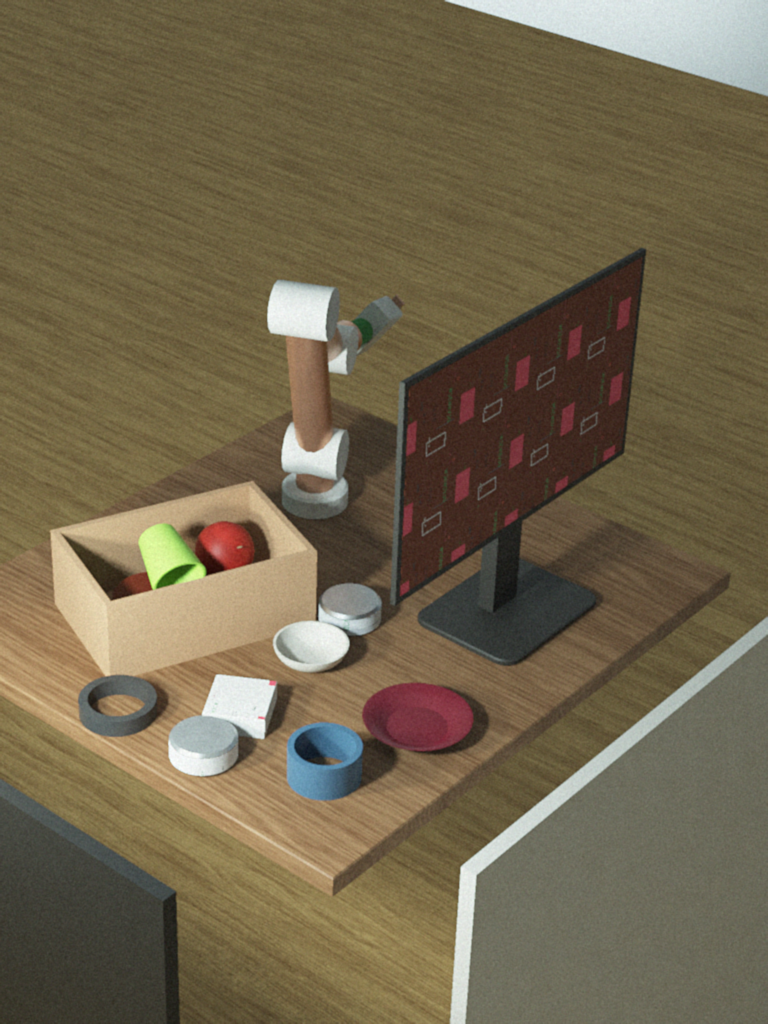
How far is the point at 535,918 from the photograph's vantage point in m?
2.389

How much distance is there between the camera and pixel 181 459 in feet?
16.309

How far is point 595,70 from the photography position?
7320 mm

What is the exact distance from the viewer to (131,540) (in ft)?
9.407

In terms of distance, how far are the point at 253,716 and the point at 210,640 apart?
0.183 meters

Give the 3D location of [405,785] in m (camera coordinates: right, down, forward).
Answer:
(0.026, 0.336, 2.564)

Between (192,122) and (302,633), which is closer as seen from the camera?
(302,633)

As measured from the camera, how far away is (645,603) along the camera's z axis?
9.570 ft

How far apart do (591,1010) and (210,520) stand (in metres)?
0.847

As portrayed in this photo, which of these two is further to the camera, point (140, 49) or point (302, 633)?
point (140, 49)

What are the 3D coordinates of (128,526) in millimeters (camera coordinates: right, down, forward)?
(-349, 20, 2853)

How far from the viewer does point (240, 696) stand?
104.58 inches

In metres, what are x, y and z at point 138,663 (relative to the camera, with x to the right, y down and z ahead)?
(-0.321, 0.198, 2.729)

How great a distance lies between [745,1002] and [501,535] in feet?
2.765

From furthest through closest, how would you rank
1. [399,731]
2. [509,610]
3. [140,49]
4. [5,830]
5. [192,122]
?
1. [140,49]
2. [192,122]
3. [509,610]
4. [399,731]
5. [5,830]

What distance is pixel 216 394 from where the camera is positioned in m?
5.247

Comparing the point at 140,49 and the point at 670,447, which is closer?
the point at 670,447

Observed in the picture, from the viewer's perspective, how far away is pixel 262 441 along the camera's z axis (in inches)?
128.44

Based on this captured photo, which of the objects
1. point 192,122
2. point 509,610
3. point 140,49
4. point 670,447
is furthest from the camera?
point 140,49

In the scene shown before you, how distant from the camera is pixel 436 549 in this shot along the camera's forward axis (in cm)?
266.5

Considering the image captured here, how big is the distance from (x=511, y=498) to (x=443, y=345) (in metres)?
2.775

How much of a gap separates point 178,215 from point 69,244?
1.209 ft

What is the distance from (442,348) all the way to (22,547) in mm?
1391
